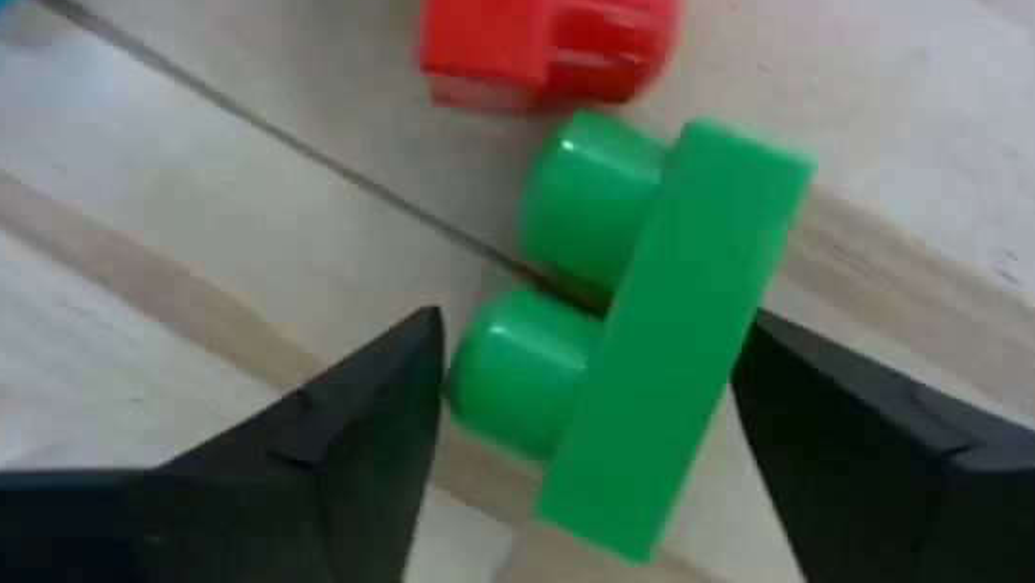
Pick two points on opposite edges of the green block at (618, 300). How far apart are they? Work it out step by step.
Actual span: about 5.6 cm
Opposite edges: (546, 468), (696, 121)
Apparent span = sqrt((696 - 546)^2 + (468 - 121)^2) = 378 px
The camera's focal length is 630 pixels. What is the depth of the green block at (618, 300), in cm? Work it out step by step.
Depth = focal length * actual span / apparent span = 630 * 5.6 / 378 = 9.3 cm
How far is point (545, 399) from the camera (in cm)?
9.2
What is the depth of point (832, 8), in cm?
11.8
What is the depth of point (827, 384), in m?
0.076
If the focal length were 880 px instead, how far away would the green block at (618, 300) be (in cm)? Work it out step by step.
Depth = focal length * actual span / apparent span = 880 * 5.6 / 378 = 13.0 cm
